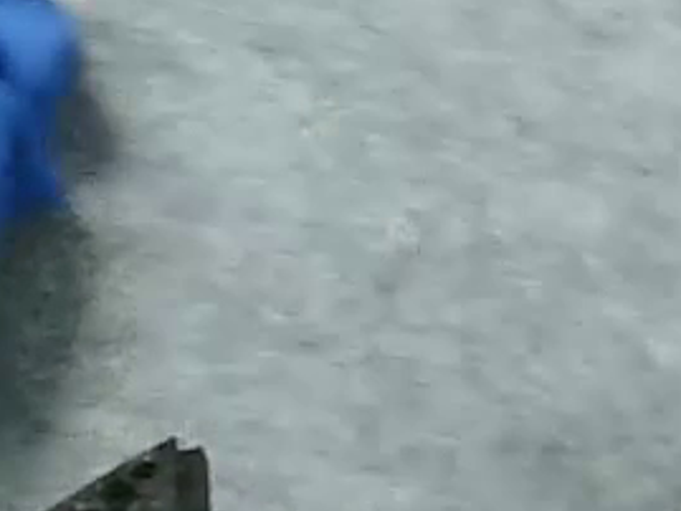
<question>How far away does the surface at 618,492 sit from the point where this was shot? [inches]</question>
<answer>Around 8.0 inches</answer>
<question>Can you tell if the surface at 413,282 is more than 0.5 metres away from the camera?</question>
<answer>No</answer>
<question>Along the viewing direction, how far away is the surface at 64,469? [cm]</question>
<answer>Around 20.5 centimetres</answer>
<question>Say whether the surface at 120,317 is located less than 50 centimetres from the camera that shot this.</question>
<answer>Yes</answer>
